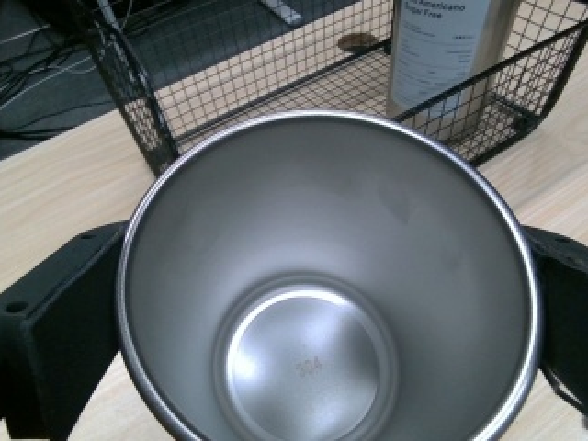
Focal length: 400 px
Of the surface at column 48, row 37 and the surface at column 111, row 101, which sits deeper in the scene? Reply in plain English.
The surface at column 48, row 37, by depth.

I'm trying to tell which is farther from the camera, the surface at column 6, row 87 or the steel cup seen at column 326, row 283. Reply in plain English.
The surface at column 6, row 87 is farther.

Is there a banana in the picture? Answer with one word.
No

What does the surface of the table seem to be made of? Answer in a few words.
Light-coloured wood or wood laminate

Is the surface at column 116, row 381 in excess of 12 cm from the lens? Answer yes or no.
yes

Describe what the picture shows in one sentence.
A robot gripper's two black fingers are on either side of an empty, shiny cup above a light wooden table, with a black wire basket holding a labelled bottle behind it.

